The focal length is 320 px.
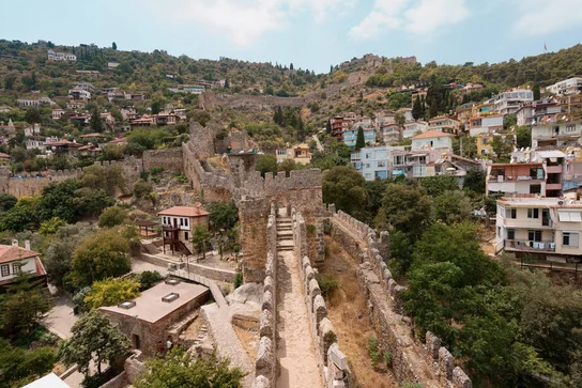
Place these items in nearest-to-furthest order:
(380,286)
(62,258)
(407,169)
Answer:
(380,286) → (62,258) → (407,169)

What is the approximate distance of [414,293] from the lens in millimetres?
12220

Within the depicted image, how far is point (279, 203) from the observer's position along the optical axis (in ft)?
55.2

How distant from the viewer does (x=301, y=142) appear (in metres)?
62.2

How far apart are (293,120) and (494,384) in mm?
61486

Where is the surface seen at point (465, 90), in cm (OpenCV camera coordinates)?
(3849, -2285, 6992)

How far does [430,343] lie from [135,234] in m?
25.1

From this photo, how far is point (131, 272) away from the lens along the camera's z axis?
2431 centimetres

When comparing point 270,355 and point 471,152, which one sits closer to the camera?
point 270,355

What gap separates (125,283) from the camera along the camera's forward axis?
68.5 feet

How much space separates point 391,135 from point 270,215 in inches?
1866

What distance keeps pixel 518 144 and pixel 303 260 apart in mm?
42586

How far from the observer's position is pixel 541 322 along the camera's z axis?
563 inches

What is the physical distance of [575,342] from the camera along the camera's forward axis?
14.0 metres

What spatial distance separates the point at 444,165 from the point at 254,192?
28.3m

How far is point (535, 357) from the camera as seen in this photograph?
13242mm

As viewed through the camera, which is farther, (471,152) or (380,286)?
(471,152)

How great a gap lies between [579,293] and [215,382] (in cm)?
1949

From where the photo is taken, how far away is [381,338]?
10821mm

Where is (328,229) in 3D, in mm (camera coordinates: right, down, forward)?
(2272, 2104, 19089)

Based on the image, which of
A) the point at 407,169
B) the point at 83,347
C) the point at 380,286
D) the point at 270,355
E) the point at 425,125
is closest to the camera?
the point at 270,355

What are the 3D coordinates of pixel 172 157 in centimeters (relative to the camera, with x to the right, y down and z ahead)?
(-1493, -461, 4036)
